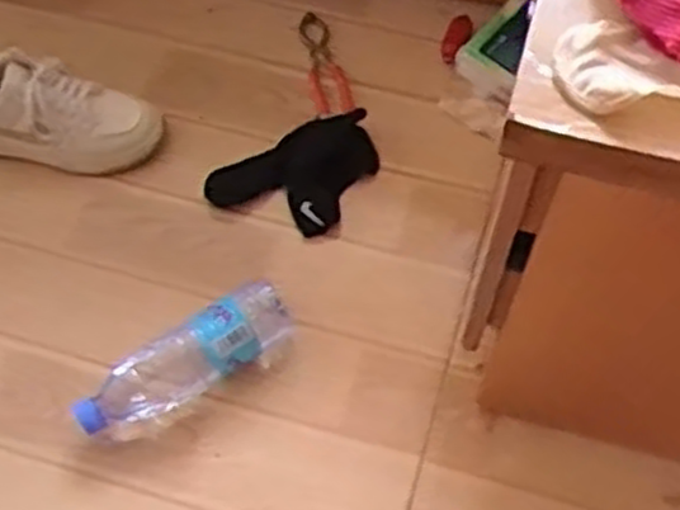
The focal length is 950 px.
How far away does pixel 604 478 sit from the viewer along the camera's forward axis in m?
0.885

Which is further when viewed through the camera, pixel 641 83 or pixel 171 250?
pixel 171 250

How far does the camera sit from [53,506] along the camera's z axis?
87.0cm

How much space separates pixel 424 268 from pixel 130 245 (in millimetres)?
323

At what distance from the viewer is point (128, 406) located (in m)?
0.905

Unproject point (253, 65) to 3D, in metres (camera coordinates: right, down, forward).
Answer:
(-0.103, -0.225, 1.125)

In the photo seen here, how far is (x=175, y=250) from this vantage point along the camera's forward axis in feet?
3.384

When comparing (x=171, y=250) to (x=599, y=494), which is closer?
(x=599, y=494)

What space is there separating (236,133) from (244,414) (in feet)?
1.192

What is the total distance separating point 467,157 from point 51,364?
1.613ft

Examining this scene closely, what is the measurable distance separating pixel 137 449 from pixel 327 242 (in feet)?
0.961

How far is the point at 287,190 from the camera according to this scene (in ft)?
3.416

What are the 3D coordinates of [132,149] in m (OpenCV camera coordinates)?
(-0.235, -0.120, 1.076)

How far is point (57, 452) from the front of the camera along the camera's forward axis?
90.1 cm

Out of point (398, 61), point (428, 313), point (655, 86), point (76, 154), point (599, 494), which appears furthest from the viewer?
point (398, 61)

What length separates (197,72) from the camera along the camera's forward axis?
1.109 m

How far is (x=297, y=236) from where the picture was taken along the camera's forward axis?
3.351 feet

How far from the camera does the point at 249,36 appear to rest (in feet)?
4.491

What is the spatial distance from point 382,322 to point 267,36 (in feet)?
1.874

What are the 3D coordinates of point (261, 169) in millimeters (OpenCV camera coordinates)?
(-88, -96, 1067)

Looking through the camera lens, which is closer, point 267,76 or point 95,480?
point 95,480

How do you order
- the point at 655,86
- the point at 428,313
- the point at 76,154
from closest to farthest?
the point at 655,86 < the point at 428,313 < the point at 76,154

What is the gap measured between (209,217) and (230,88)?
0.576 feet
